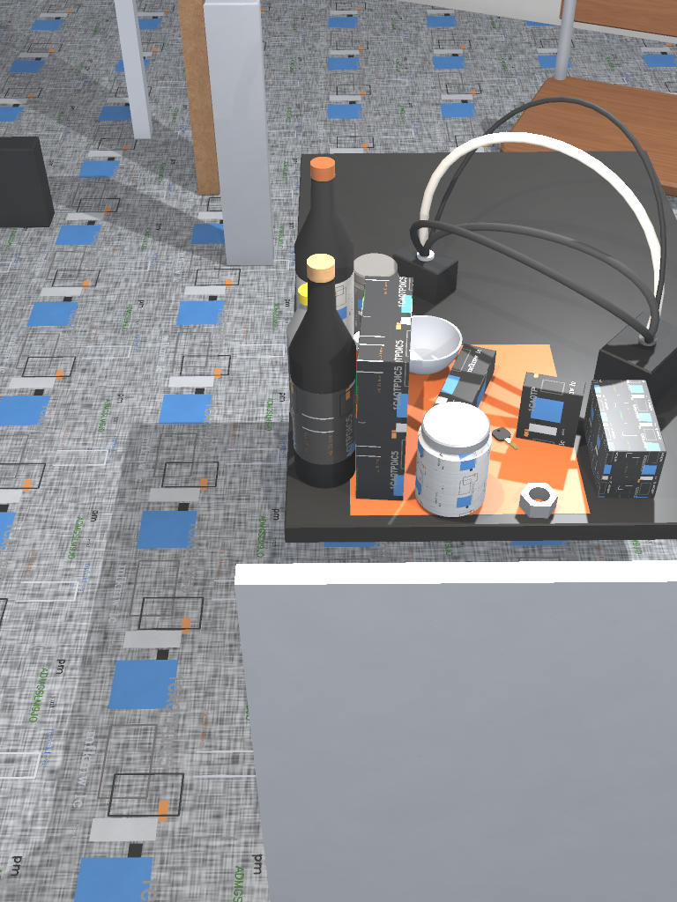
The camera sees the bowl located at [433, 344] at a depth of 1.51 meters.
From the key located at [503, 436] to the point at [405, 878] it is 0.55 meters.
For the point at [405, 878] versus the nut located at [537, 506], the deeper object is the nut located at [537, 506].
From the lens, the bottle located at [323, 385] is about 1.21 meters away.
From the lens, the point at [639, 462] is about 1.26 meters away.
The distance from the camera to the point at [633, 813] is 1.01 meters.
